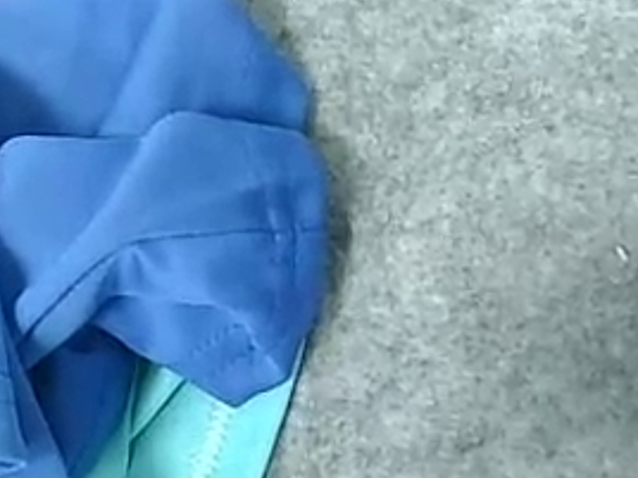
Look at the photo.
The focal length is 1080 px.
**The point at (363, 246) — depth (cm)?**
18.4 centimetres

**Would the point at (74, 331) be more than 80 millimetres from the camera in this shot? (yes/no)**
yes

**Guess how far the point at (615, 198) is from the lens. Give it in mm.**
182 millimetres

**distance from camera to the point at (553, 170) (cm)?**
18.4 centimetres

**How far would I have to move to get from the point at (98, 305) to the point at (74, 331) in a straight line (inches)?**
0.2 inches

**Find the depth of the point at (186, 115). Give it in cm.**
16.2 centimetres

